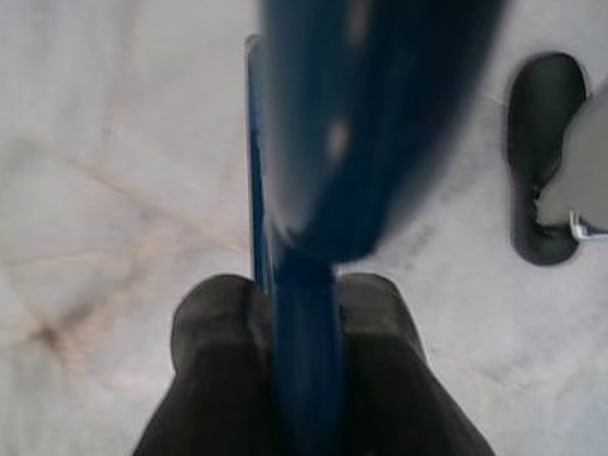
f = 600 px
Need to know the nearer one: the spot at (559, 225) or the spot at (274, 377). Answer in a sentence.
Depth-wise, of the spot at (559, 225) and the spot at (274, 377), the nearer is the spot at (274, 377).
Need the farther of the spot at (169, 257) and the spot at (188, 337) from the camera. Answer in a sentence.
In this photo, of the spot at (169, 257) and the spot at (188, 337), the more distant one is the spot at (169, 257).
What's the distance to the spot at (345, 115) from the camera position? Answer in a sentence.
The depth of the spot at (345, 115) is 89 millimetres.
Depth reading at the spot at (61, 66)? Answer in a sentence.
The range from the camera to the spot at (61, 66) is 621 millimetres.
please estimate depth for the spot at (543, 76)
Answer in a sentence.
From the lens, the spot at (543, 76) is about 566 millimetres away.
Q: distance between the spot at (559, 225) and the spot at (345, 115)? Answer in a sentence.
The real-world distance between the spot at (559, 225) and the spot at (345, 115) is approximately 508 millimetres.
